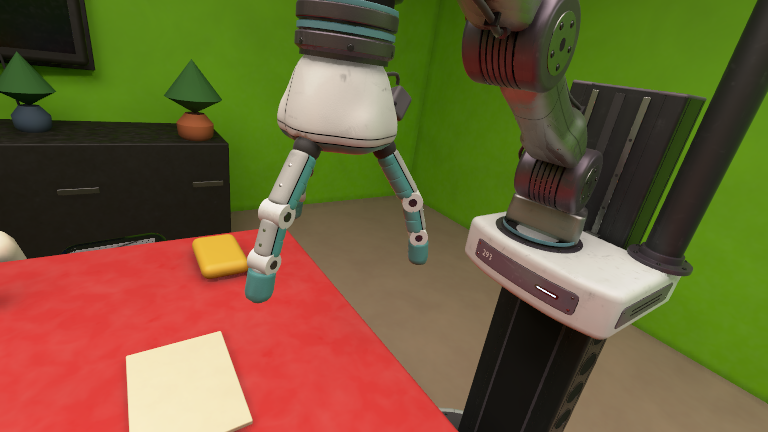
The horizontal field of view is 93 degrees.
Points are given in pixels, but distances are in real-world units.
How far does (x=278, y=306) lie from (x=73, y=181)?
1.675 meters

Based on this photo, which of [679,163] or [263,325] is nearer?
[263,325]

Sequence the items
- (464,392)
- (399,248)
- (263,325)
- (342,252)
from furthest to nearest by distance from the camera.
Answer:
(399,248) → (342,252) → (464,392) → (263,325)

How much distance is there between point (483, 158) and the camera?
2.989 m

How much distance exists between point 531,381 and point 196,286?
754mm

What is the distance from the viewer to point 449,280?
2.389 metres

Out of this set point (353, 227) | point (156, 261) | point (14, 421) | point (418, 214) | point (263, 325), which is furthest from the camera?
point (353, 227)

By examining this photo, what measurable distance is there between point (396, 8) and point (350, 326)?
116.98 inches

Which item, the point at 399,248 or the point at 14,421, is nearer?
the point at 14,421

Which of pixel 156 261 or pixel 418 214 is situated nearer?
pixel 418 214

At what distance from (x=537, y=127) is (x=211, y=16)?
255.3 cm

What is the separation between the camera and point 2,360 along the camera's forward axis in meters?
0.548

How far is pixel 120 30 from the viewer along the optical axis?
6.933ft

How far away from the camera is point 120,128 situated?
2.069 metres

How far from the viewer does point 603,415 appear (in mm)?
1555

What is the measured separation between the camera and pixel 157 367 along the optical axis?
56.4 centimetres

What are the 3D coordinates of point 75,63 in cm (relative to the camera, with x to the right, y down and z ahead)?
(-165.2, -81.7, 196.5)

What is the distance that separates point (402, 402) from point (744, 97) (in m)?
0.634

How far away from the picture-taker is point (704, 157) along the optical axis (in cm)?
51.3

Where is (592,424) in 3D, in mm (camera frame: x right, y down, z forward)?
(855, 855, 1505)

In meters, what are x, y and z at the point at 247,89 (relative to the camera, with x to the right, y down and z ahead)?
(-0.971, -0.900, 2.611)

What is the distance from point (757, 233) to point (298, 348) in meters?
2.180

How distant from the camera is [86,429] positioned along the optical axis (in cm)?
47.2
